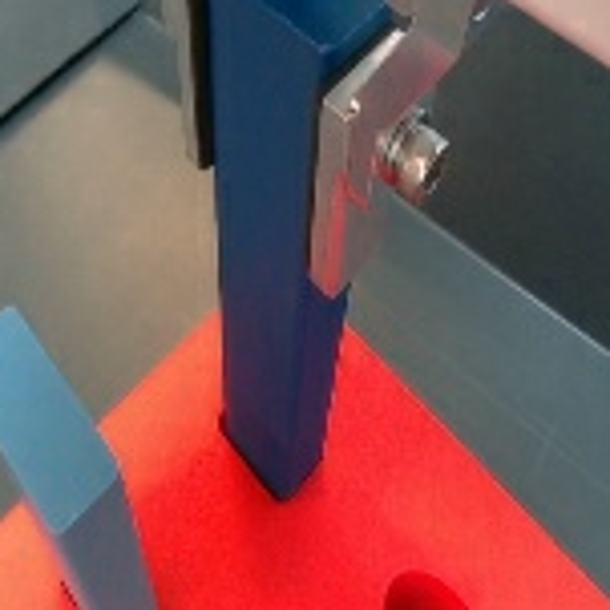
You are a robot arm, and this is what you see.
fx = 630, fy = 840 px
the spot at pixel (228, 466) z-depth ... 22 cm
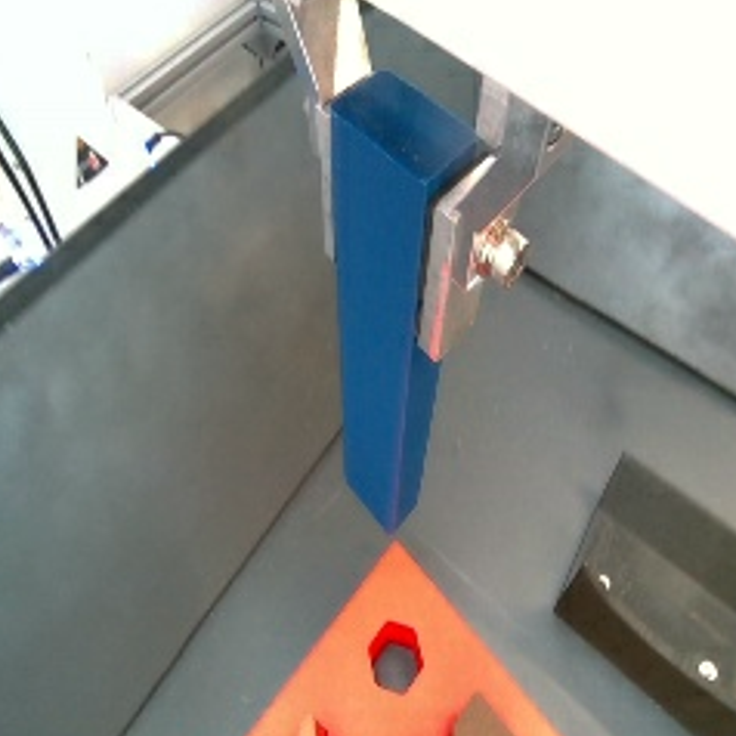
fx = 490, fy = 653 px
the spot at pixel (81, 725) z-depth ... 33 cm
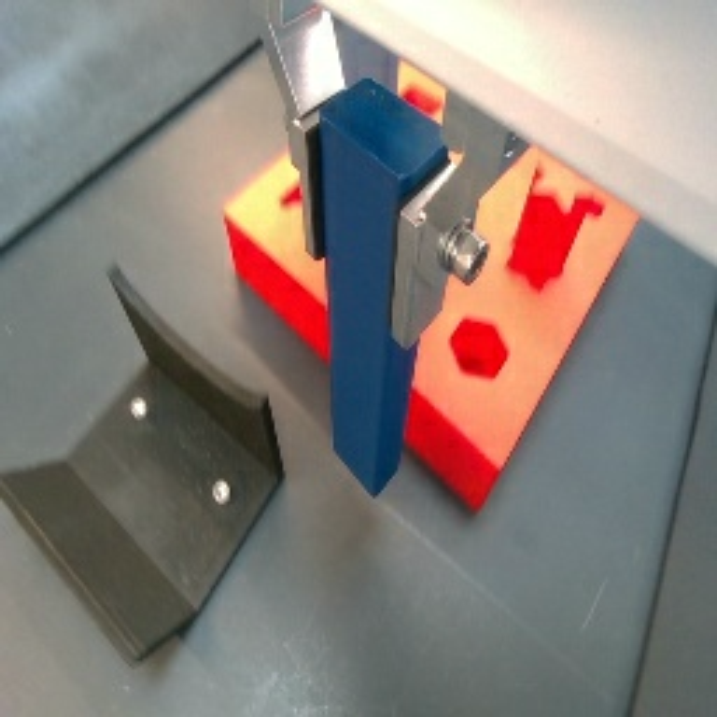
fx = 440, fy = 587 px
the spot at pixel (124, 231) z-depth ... 37 cm
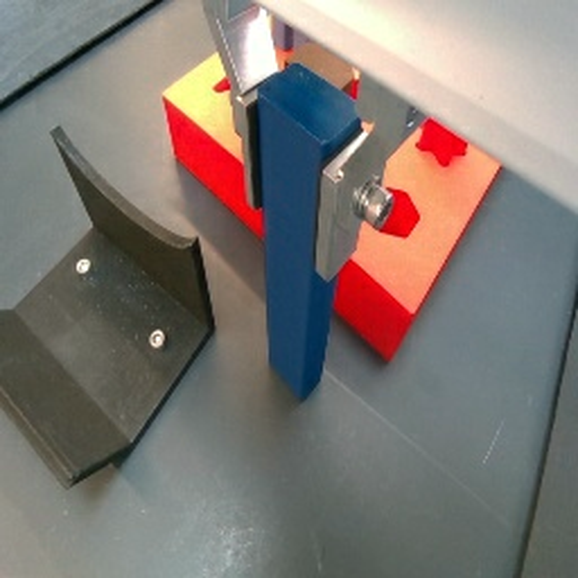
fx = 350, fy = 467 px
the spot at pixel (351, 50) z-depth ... 8 cm
